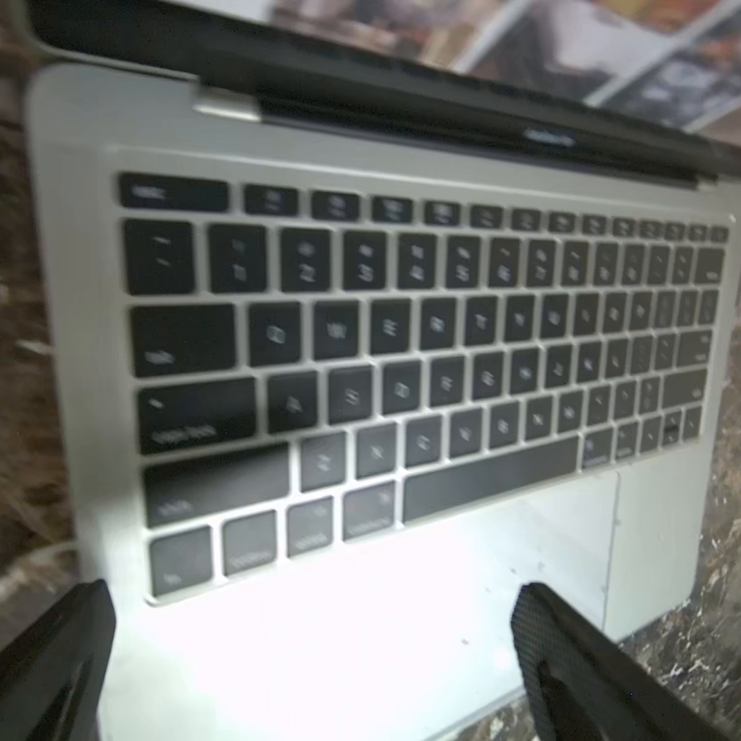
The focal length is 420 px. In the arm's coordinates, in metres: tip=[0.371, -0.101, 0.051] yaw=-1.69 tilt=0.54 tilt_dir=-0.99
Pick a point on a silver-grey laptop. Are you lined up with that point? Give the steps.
Silver-grey laptop: pixel (391, 276)
Where the gripper would land: (268, 539)
Gap right in the image ≈ 0.040 m
Gap up in the image ≈ 0.072 m
Image right, in the arm's axes = (cos(yaw), sin(yaw)) = (cos(-1.69), sin(-1.69)) = (-0.119, -0.993)
Image up, in the arm's axes = (-sin(yaw), cos(yaw)) = (0.993, -0.119)
Move = gap right × image right + gap up × image up = 0.040 × (-0.119, -0.993) + 0.072 × (0.993, -0.119) = (0.067, -0.048) m
New position = tip + move = (0.371, -0.101) + (0.067, -0.048) = (0.438, -0.149) m
Distance to move = √(0.067² + (-0.048)²) = 0.082 m
Lined up (within 0.02 m)? 0.082 ≥ 0.02, so no
